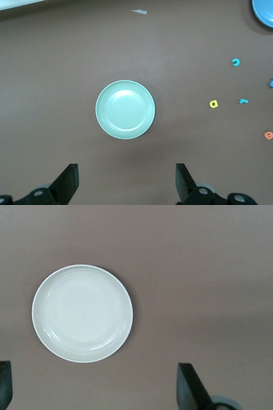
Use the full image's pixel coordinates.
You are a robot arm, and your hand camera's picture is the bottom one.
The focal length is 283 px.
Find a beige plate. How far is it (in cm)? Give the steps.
Pixel: (82, 313)
Endpoints: (32, 308), (132, 319)
Span in pixels = √((132 - 32)² + (319 - 308)²) = 101 px
Physical span ≈ 20.0 cm
Depth = focal length × physical span / span in pixels = 283 × 20.0 / 101 = 56.0 cm
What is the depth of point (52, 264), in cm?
56.5
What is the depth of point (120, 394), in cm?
59.6
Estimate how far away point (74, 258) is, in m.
0.562
